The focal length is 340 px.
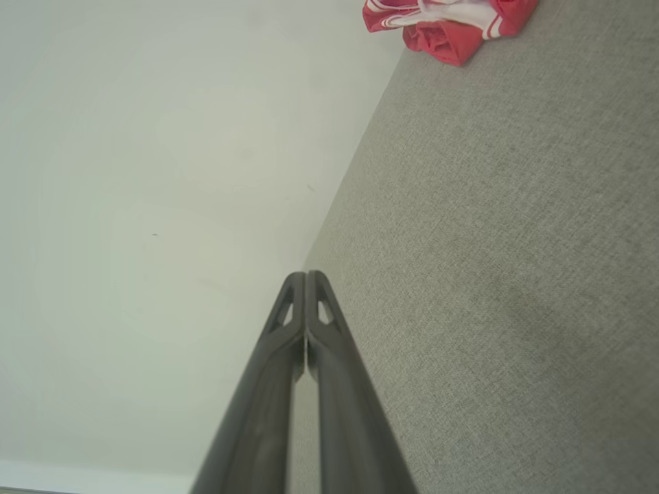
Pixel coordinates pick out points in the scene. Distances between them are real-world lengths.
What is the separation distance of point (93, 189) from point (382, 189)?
48.6 centimetres

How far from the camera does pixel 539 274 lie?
0.160 metres

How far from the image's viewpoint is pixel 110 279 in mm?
622

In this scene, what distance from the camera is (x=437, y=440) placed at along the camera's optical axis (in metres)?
0.178

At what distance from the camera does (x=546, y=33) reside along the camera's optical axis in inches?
8.14

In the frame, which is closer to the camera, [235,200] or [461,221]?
[461,221]

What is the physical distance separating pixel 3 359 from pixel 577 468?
933mm

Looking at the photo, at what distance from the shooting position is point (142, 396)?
2.510 feet

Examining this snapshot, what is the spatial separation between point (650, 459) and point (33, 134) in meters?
0.712

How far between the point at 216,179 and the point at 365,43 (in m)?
0.324

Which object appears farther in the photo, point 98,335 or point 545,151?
point 98,335

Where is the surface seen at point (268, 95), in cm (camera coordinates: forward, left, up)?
(55.6, 9.8, 24.2)

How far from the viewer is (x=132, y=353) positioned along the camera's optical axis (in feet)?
2.289

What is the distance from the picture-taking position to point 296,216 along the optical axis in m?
0.646

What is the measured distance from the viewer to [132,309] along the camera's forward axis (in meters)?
0.660

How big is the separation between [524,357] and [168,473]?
115.0 cm

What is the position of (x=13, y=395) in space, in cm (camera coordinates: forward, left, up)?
(67.6, 69.7, -32.5)

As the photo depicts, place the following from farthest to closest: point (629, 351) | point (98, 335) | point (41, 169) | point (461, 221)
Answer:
point (98, 335), point (41, 169), point (461, 221), point (629, 351)

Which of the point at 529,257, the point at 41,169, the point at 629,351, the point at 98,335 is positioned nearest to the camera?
the point at 629,351

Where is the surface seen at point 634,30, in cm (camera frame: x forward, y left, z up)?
(15.6, -13.8, 9.8)

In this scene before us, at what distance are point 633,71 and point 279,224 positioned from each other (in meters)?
0.549

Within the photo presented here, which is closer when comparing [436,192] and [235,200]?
[436,192]

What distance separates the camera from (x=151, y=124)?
1.802ft
